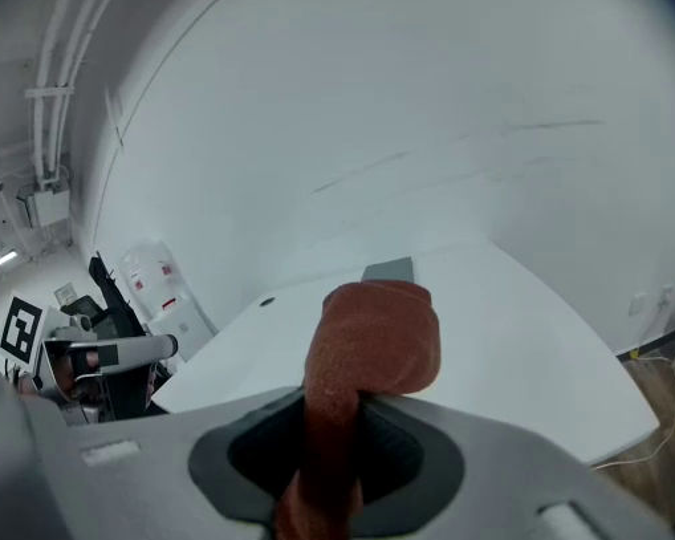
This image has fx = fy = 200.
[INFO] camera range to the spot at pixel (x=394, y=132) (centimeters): 55
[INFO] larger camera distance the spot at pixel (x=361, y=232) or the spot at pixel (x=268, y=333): spot at pixel (x=361, y=232)
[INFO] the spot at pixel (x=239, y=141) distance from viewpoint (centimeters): 70
